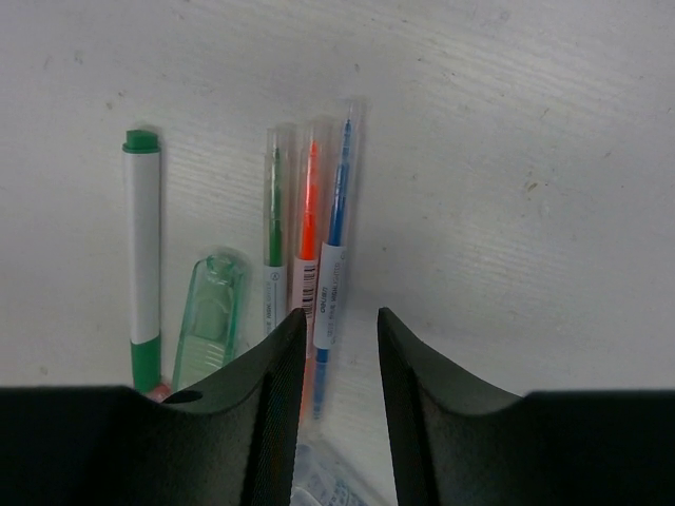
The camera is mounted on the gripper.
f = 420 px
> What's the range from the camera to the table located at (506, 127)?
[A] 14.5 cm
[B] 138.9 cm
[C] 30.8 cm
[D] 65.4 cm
A
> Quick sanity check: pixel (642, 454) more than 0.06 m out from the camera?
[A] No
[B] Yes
A
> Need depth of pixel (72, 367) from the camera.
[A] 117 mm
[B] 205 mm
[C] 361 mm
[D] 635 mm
B
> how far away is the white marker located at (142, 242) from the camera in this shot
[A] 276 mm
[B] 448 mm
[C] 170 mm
C
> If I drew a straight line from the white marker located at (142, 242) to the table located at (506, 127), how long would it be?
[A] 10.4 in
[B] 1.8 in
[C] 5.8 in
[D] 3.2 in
C
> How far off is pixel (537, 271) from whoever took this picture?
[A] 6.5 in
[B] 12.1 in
A
